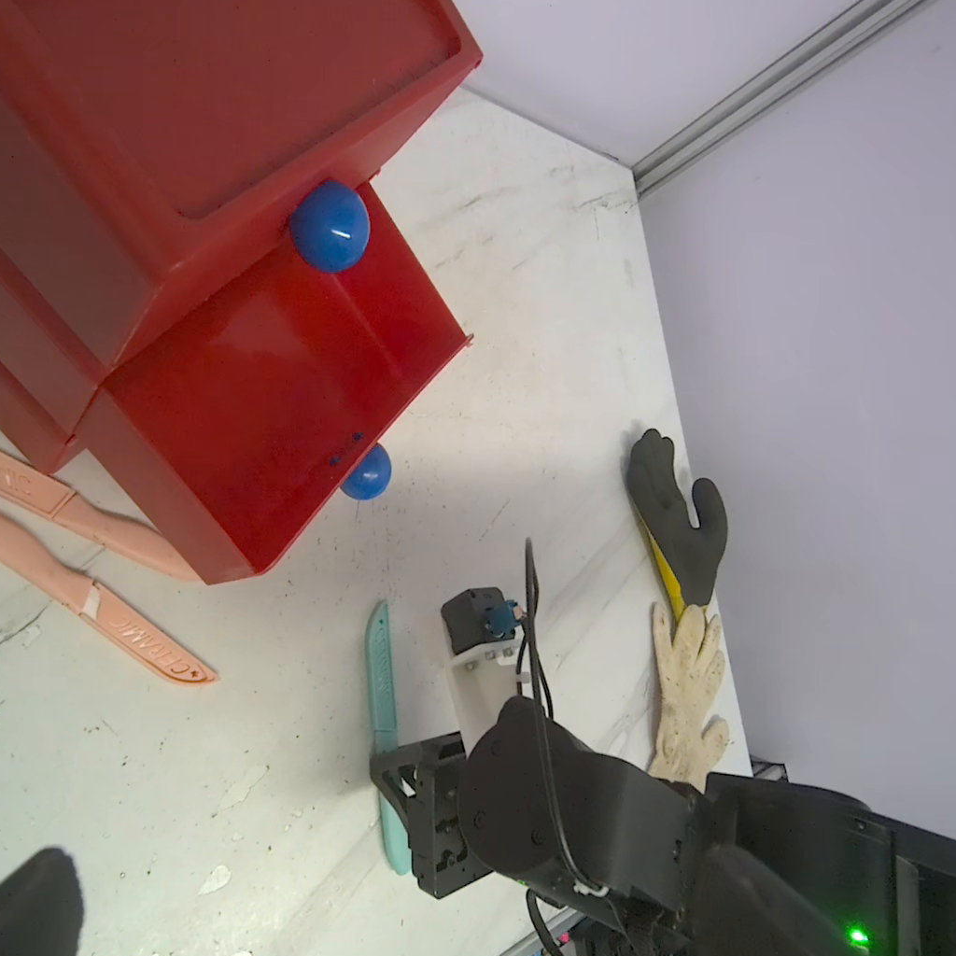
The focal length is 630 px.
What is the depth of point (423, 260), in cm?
54.4
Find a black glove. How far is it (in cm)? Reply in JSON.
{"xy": [688, 546], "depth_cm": 68.0}
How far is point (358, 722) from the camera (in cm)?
43.0
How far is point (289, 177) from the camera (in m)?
0.19
